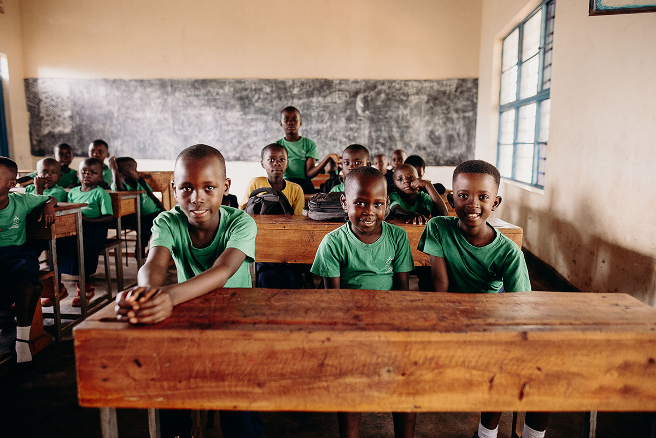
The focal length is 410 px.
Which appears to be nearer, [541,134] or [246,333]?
[246,333]

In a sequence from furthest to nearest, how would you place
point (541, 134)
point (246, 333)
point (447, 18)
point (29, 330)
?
point (447, 18) > point (541, 134) > point (29, 330) > point (246, 333)

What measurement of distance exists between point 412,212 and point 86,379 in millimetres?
1816

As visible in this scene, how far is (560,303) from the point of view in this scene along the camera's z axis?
103 cm

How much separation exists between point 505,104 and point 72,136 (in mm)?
6630

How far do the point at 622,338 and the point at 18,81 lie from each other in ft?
27.6

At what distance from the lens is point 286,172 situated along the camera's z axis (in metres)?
3.81

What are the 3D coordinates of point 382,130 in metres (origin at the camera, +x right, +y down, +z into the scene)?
(0.84, -1.36, 6.35)

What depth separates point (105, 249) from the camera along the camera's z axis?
3.11m

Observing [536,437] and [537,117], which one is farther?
[537,117]

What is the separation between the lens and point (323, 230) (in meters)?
2.17

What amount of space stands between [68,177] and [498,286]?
4666 millimetres

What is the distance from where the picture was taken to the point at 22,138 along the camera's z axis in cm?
671

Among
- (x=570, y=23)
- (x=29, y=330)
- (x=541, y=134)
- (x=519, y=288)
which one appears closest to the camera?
(x=519, y=288)

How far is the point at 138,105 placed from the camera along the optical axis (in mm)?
6555

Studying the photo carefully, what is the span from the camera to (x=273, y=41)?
20.7ft

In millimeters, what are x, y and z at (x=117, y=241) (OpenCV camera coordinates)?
(-1629, 171, 3191)

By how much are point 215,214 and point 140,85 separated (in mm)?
6167

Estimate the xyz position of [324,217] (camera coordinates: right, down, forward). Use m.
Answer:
(-0.02, -0.01, 2.27)

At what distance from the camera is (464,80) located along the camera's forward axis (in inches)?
243

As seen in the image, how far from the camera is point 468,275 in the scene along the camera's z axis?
1.50m

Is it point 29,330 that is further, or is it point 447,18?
point 447,18

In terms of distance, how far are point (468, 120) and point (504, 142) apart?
2.79 ft
